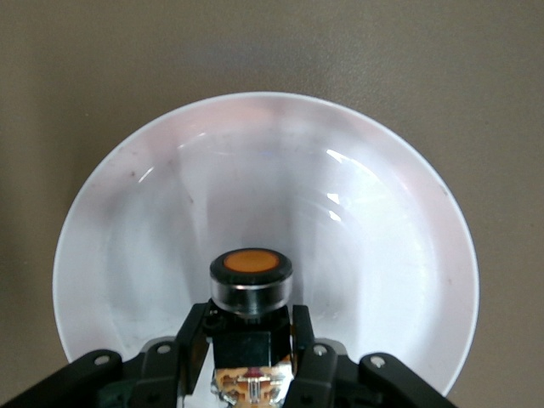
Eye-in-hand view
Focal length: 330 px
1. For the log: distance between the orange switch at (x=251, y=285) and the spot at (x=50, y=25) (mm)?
They're about 139 mm apart.
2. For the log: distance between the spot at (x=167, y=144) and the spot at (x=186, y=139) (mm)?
They're about 8 mm apart.
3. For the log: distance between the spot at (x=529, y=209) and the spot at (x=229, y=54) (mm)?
They're about 160 mm apart.
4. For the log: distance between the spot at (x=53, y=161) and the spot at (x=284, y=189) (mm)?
They're about 108 mm apart.
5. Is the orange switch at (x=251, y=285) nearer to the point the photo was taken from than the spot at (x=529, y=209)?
yes
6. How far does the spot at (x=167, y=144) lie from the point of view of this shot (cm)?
Somewhere near 13.9 cm.
